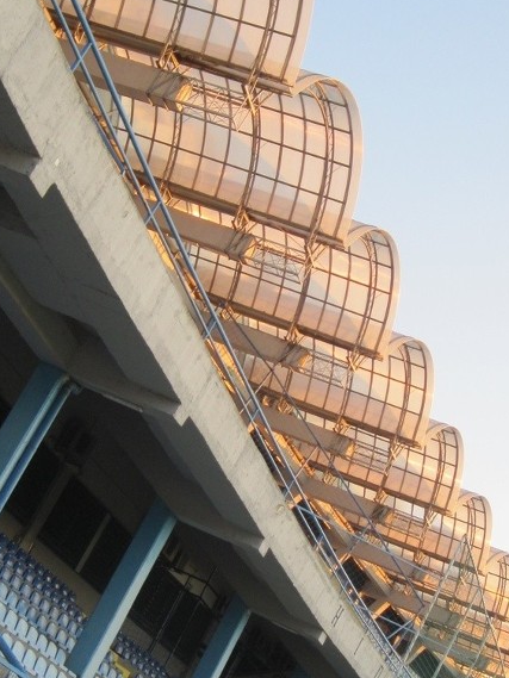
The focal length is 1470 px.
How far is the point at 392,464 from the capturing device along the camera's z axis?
40610mm

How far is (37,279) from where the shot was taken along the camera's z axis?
1590 centimetres

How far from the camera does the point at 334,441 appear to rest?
36.9 m

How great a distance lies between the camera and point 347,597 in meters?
26.9

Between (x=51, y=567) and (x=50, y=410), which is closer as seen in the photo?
(x=50, y=410)

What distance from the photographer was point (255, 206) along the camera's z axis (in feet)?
89.3

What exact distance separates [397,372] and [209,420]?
59.4ft

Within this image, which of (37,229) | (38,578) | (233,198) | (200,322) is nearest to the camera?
(37,229)

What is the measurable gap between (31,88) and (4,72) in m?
0.54

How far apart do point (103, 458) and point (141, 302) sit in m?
11.5

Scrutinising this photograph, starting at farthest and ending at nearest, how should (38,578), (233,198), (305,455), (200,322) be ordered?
(305,455), (233,198), (38,578), (200,322)

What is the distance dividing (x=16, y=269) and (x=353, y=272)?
16421 mm

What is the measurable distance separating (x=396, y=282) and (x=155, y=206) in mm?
15493

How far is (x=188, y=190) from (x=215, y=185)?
485 mm

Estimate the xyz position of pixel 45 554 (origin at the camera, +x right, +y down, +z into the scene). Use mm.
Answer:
(-3655, 3789, 26017)

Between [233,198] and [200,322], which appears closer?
[200,322]

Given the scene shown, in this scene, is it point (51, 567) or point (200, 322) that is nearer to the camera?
point (200, 322)

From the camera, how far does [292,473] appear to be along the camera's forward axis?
915 inches

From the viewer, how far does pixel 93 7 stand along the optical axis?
2216 cm

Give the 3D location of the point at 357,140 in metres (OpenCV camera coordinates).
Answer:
(1.89, -3.67, 27.23)

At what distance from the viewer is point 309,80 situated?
80.4 feet

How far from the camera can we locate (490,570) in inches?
2008

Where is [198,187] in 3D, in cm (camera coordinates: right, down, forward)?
(-101, -276, 2707)
